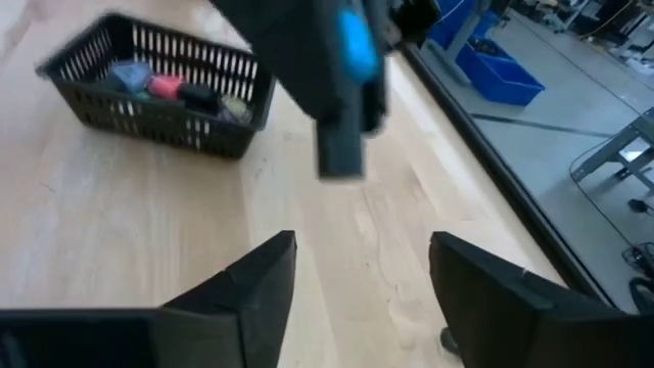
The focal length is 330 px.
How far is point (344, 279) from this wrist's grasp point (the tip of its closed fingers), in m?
0.149

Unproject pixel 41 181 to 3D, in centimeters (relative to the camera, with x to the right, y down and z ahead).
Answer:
(-19.7, -0.3, 22.4)

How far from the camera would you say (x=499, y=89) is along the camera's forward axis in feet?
9.000

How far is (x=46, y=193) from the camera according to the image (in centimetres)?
21.9

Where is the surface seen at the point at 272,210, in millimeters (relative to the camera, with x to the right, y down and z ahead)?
(-46, 20, 270)

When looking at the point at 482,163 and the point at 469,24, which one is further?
the point at 469,24

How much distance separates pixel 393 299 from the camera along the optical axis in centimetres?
25.0

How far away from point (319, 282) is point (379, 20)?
180 millimetres

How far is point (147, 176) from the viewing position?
0.830 feet

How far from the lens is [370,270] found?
26.1cm

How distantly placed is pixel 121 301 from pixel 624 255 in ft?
8.454

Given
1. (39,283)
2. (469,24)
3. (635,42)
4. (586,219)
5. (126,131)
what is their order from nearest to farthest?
(39,283) → (126,131) → (586,219) → (469,24) → (635,42)

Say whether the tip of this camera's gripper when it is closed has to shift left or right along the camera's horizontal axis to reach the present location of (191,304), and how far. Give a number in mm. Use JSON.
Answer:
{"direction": "left", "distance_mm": 35}

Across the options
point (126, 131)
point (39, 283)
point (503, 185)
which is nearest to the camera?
point (39, 283)

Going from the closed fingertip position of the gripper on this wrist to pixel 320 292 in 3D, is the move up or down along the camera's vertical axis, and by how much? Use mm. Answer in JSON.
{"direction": "down", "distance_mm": 58}

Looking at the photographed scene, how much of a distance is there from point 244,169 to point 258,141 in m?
0.040

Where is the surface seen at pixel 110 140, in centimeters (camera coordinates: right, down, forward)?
(-17.6, -3.7, 26.4)

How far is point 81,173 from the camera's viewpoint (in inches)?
9.33

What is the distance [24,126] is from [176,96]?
0.362 ft

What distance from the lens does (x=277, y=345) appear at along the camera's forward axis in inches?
3.31

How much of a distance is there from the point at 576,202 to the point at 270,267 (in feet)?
8.702

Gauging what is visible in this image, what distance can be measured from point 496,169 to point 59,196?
429mm

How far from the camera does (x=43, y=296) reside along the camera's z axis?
0.594ft

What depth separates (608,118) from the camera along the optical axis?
3455 millimetres

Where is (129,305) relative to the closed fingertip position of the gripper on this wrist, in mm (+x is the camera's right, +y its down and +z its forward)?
(-128, 51, 82)
